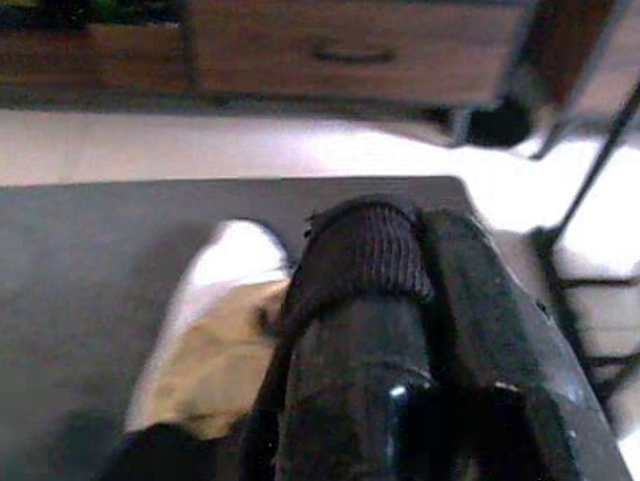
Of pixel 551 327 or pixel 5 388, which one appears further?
pixel 5 388

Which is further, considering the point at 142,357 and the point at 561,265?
the point at 561,265

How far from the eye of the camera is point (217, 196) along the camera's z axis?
489mm

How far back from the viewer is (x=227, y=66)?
93.3cm

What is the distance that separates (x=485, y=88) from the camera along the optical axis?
3.188ft

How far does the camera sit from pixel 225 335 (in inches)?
12.34

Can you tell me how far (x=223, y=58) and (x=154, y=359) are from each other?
2.220 ft

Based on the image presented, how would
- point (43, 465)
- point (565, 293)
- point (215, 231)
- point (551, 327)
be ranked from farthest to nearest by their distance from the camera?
point (565, 293)
point (215, 231)
point (43, 465)
point (551, 327)

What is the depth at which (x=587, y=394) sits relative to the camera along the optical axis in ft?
0.240

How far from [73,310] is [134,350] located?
6.0cm

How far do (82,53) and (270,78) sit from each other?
1.191 ft

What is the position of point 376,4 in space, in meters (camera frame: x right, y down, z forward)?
(0.091, -0.377, 0.864)

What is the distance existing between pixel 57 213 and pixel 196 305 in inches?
7.24

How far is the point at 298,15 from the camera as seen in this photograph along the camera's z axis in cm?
87.6

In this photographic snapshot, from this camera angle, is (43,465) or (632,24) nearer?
(43,465)

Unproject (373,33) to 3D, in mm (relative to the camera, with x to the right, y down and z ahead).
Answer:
(88, -343, 897)

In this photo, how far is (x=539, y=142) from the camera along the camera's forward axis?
1.141 m

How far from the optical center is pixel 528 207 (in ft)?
3.399

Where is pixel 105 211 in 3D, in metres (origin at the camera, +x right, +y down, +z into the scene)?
(-0.186, -0.025, 0.466)

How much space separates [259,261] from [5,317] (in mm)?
190

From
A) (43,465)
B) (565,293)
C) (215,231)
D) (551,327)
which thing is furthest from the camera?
(565,293)

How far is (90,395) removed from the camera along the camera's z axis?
357mm

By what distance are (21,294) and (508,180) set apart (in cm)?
92.8
